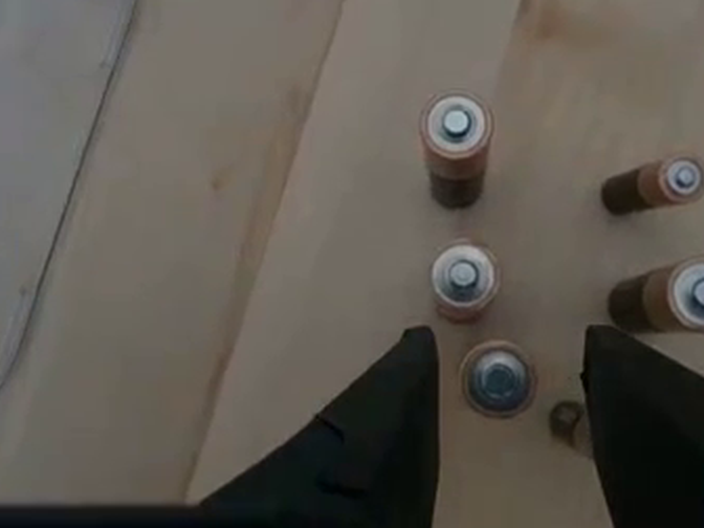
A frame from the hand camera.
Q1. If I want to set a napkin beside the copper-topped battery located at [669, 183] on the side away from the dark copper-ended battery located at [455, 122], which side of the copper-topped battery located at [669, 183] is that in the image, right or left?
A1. Right.

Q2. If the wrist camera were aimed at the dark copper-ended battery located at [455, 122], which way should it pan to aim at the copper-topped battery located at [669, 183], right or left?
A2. Right.

